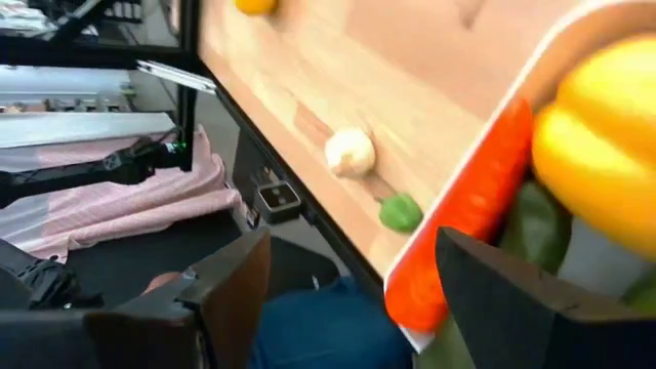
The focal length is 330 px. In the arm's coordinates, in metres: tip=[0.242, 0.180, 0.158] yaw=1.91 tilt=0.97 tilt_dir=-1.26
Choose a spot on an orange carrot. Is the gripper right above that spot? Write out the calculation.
Orange carrot: pixel (466, 221)
Going straight down, the gripper lands at: (493, 193)
Error right in the picture ≈ -0.009 m
Error up in the picture ≈ -0.017 m
Picture right, in the arm's axes = (cos(yaw), sin(yaw)) = (cos(1.91), sin(1.91)) = (-0.333, 0.943)
Picture up, in the arm's axes = (-sin(yaw), cos(yaw)) = (-0.943, -0.333)
Move = error right × picture right + error up × picture up = -0.009 × (-0.333, 0.943) + (-0.017) × (-0.943, -0.333) = (0.019, -0.003) m
Target = tip + move = (0.242, 0.180) + (0.019, -0.003) = (0.261, 0.177) m
Distance to move = √(0.019² + (-0.003)²) = 0.019 m
Lined up (within 0.02 m)? 0.019 < 0.02, so yes
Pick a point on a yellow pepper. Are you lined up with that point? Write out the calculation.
Yellow pepper: pixel (601, 133)
Going straight down, the gripper lands at: (493, 193)
Error right in the picture ≈ 0.034 m
Error up in the picture ≈ 0.033 m
Picture right, in the arm's axes = (cos(yaw), sin(yaw)) = (cos(1.91), sin(1.91)) = (-0.333, 0.943)
Picture up, in the arm's axes = (-sin(yaw), cos(yaw)) = (-0.943, -0.333)
Move = error right × picture right + error up × picture up = 0.034 × (-0.333, 0.943) + 0.033 × (-0.943, -0.333) = (-0.042, 0.021) m
Target = tip + move = (0.242, 0.180) + (-0.042, 0.021) = (0.200, 0.201) m
Distance to move = √((-0.042)² + 0.021²) = 0.047 m
Lined up (within 0.02 m)? 0.047 ≥ 0.02, so no
